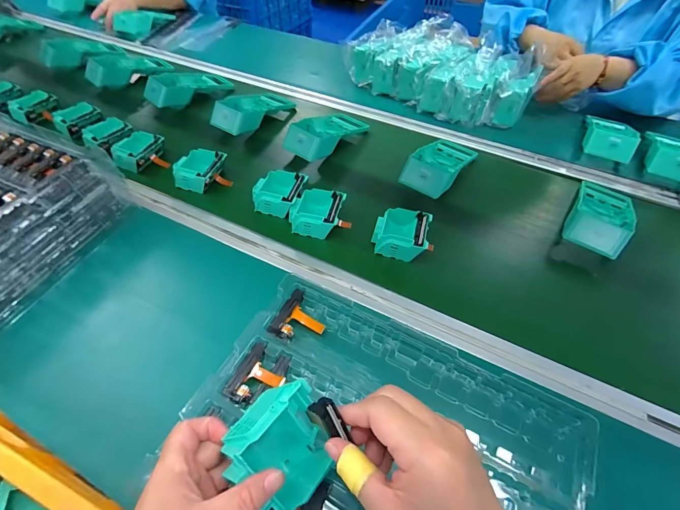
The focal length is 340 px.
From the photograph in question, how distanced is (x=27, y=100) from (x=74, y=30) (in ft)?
1.893

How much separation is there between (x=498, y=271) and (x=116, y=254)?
0.939 meters

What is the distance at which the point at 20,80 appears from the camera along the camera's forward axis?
1.021 metres

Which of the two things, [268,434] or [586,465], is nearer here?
[268,434]

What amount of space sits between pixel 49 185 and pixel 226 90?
1.708 ft

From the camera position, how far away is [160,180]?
2.126 ft

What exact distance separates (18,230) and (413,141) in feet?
2.230

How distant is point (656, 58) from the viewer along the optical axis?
70.9 cm

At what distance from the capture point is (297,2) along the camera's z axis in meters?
2.298

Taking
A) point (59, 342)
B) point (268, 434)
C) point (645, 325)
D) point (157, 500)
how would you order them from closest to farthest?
1. point (157, 500)
2. point (268, 434)
3. point (59, 342)
4. point (645, 325)

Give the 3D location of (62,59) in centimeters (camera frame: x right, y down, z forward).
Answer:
(-73.0, -51.5, 90.1)

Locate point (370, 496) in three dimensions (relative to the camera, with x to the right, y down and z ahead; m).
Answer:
(0.018, 0.141, 0.200)

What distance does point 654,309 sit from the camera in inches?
24.59

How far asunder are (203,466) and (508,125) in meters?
0.855

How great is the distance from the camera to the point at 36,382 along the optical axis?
40.3 cm

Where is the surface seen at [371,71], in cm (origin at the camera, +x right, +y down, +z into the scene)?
(7.7, -45.2, 84.1)

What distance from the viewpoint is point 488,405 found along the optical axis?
0.382m

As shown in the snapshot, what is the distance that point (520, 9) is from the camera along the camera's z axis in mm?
894

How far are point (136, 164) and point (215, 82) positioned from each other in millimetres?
347

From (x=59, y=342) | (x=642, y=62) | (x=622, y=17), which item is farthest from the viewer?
(x=622, y=17)

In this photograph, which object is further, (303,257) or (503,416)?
(303,257)

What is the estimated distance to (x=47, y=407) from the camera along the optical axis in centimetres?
39.0

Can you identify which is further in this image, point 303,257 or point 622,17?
point 622,17
